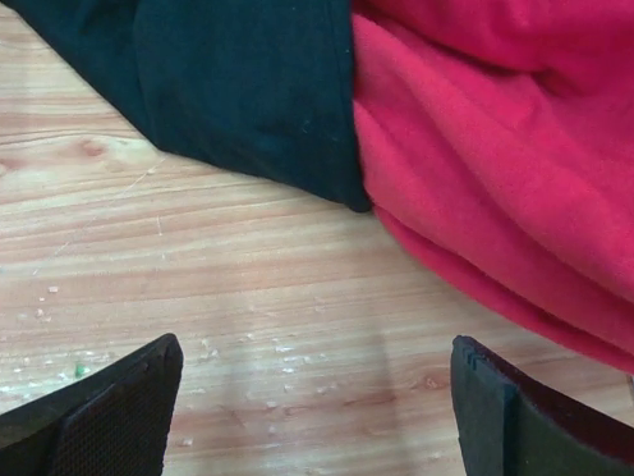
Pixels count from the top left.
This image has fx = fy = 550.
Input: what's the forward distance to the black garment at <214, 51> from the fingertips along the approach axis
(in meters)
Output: 0.093 metres.
